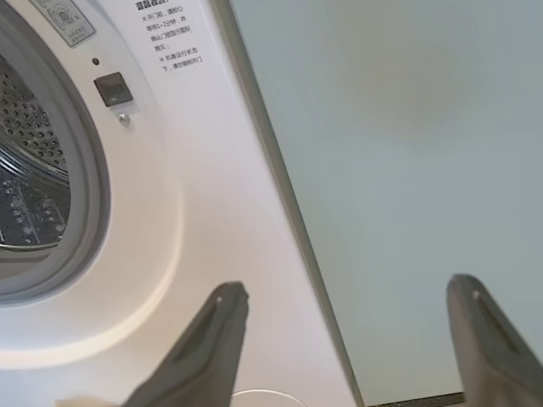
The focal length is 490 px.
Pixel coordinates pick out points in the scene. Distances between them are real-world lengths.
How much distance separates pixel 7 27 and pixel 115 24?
0.287ft

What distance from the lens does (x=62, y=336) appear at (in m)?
0.55

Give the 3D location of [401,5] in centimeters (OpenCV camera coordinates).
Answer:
(8.5, -13.0, 31.6)

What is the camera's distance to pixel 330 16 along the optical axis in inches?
12.86

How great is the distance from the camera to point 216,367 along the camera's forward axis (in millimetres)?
83

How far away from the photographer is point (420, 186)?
15.01 inches

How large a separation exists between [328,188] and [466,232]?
127 millimetres

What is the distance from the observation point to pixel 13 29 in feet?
1.25

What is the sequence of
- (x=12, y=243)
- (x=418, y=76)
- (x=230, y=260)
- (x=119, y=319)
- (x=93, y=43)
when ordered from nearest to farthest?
(x=418, y=76) < (x=93, y=43) < (x=230, y=260) < (x=119, y=319) < (x=12, y=243)

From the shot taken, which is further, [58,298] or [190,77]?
[58,298]

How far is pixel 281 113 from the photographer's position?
1.201 feet

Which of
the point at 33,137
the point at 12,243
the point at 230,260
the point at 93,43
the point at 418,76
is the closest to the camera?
the point at 418,76

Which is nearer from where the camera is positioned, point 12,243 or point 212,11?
point 212,11

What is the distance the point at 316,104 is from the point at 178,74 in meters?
0.10

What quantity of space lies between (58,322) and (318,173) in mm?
340

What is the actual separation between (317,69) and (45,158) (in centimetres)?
59.1

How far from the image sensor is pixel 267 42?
34.1 cm

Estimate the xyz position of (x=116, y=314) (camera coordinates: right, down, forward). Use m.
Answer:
(-0.158, 0.117, 0.525)

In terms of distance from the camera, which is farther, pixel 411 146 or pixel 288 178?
pixel 288 178

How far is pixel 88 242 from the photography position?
479 millimetres

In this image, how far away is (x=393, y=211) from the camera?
1.300 feet

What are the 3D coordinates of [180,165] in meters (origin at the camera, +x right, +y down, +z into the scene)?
(-0.069, -0.029, 0.401)

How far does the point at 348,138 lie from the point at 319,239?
97 mm
